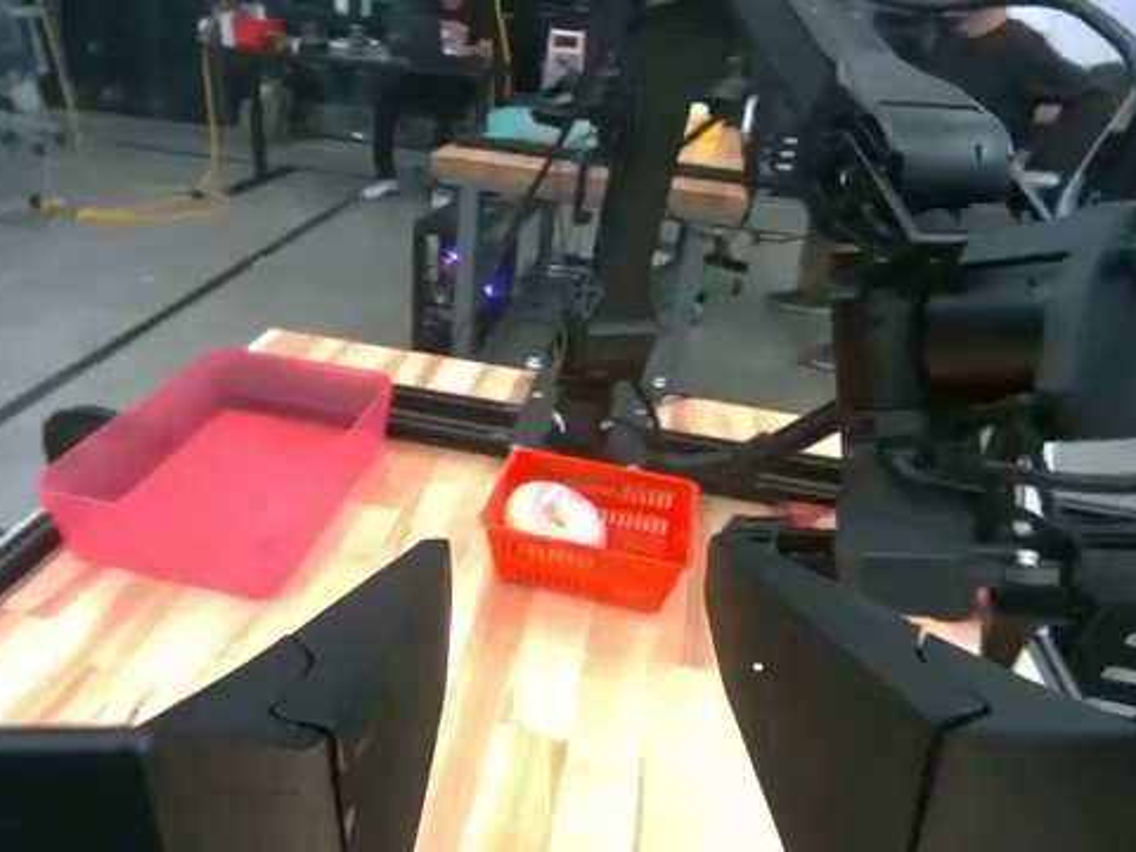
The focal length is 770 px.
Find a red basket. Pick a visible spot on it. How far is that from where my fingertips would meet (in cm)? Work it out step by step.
Where the fingertips would meet: pixel (589, 567), depth ≈ 11.0 cm
Red basket: pixel (625, 571), depth ≈ 55.7 cm
Ahead = object depth - fingertip depth = 55.7 - 11.0 = 44.7 cm
Right of the fingertips ≈ 6.8 cm
Down from the fingertips ≈ 8.1 cm
Straight-line distance = √(ahead² + right² + down²) = √(44.7² + 6.8² + 8.1²) = 45.9 cm
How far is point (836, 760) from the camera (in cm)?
7.3
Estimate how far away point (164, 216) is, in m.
4.349
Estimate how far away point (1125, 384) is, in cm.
25.7
